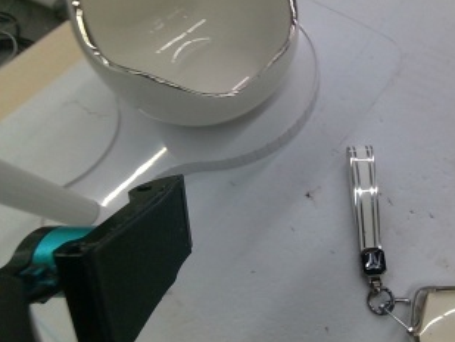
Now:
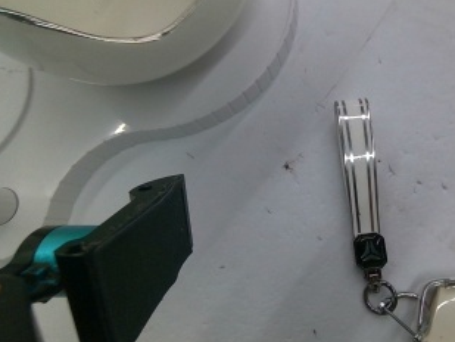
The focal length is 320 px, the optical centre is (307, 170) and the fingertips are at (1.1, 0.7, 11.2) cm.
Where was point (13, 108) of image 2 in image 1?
[105, 139]
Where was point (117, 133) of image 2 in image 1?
[180, 162]
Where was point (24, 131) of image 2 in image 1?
[111, 157]
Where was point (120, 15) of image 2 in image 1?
[191, 79]
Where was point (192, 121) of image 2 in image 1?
[238, 156]
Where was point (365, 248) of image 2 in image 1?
[369, 259]
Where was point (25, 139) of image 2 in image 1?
[111, 162]
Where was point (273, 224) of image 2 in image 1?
[295, 240]
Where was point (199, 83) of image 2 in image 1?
[245, 129]
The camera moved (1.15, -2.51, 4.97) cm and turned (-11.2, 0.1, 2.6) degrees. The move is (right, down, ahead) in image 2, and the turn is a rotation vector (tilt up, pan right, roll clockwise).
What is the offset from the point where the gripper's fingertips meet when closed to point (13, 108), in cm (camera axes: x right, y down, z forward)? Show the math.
Same point in image 1: (105, 139)
Lens distortion: small
Without the rotation = (105, 139) rotated by (11.2, -0.1, -2.6) degrees = (94, 84)
Disparity in x = 94 - 13 = 81 px
Pixels from centre = 94 - 307 = -213 px
Depth = (focal length * move right - pixels from centre * move ahead) / disparity = (320 * 1.15 - (-213) * 4.97) / 81 = (368 - (-1058.61)) / 81 = 1426.61 / 81 = 17.6 cm
Right of the camera ~ -16.3 cm
Down from the camera ~ -3.5 cm
From the fingertips = (right, down, depth) - fingertips = (-16.3, -3.5, 17.6) - (1.1, 0.7, 11.2) = (-17.4, -4.2, 6.4) cm
Would closing now pinch that exact spot? no
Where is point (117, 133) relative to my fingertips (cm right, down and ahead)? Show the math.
Same point in image 1: (180, 162)
Lens distortion: small
Without the rotation = (180, 162) rotated by (11.2, -0.1, -2.6) degrees = (175, 104)
Disparity in x = 175 - 117 = 58 px
Pixels from centre = 175 - 307 = -132 px
Depth = (focal length * move right - pixels from centre * move ahead) / disparity = (320 * 1.15 - (-132) * 4.97) / 58 = (368 - (-656.04)) / 58 = 1024.04 / 58 = 17.7 cm
Right of the camera ~ -10.7 cm
Down from the camera ~ -2.0 cm
From the fingertips = (right, down, depth) - fingertips = (-10.7, -2.0, 17.7) - (1.1, 0.7, 11.2) = (-11.8, -2.7, 6.5) cm
Would closing now pinch that exact spot? no
